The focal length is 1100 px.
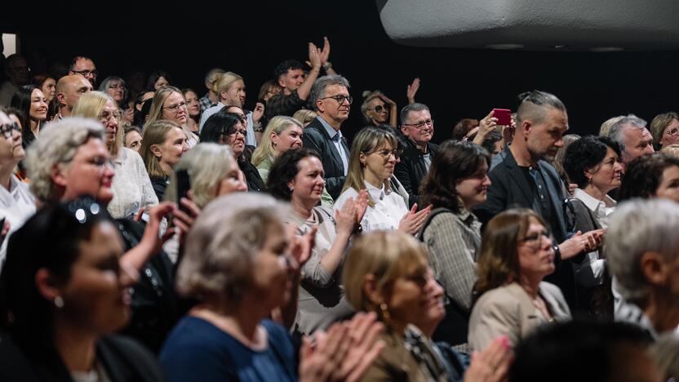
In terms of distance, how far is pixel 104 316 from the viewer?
7.07ft

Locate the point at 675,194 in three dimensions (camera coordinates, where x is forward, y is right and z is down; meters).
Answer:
(4.30, 1.31, 0.01)

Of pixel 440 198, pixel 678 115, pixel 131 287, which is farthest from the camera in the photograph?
pixel 678 115

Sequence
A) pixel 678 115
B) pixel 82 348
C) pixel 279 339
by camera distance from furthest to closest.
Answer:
pixel 678 115 → pixel 279 339 → pixel 82 348

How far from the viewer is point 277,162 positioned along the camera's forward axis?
473cm

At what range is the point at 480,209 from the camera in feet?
15.5

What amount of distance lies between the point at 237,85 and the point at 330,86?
1.22 meters

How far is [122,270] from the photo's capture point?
2244 millimetres

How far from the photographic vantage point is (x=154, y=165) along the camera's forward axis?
526 centimetres

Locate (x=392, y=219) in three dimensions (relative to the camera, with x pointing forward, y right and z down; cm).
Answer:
(518, 25, 13)

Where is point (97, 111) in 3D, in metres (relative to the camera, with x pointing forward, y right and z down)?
(5.20, -1.14, -0.38)

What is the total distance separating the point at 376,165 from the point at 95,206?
2340 millimetres

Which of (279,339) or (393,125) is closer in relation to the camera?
(279,339)

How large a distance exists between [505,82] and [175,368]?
8.16 m

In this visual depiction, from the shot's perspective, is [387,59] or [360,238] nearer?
[360,238]

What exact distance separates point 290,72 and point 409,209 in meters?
2.76

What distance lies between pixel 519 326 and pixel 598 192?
1964 mm

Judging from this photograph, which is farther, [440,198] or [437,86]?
[437,86]

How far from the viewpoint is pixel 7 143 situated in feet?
12.8

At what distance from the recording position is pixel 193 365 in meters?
2.28

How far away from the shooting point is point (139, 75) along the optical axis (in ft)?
29.4

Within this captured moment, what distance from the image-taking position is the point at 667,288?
2850mm

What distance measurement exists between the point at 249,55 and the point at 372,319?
7881mm
